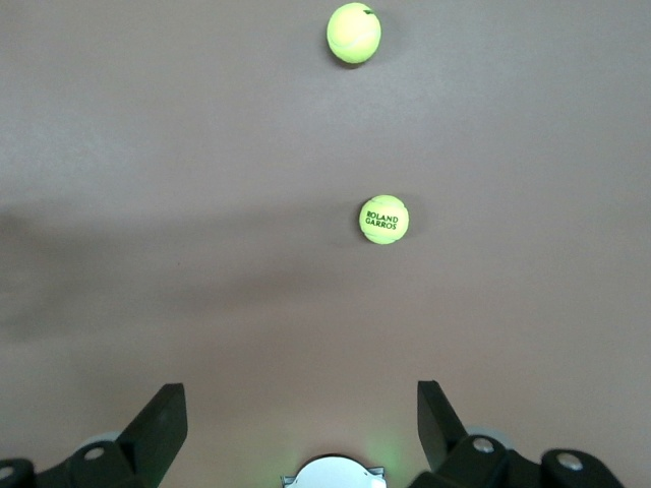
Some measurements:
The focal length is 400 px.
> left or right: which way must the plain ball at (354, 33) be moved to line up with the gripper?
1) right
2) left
2
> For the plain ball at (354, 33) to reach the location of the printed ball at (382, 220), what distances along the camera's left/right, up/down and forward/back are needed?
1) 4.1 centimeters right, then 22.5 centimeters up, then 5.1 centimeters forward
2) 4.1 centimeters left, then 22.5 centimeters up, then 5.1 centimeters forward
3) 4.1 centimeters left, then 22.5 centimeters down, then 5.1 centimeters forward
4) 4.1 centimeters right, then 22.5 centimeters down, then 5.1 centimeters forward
4
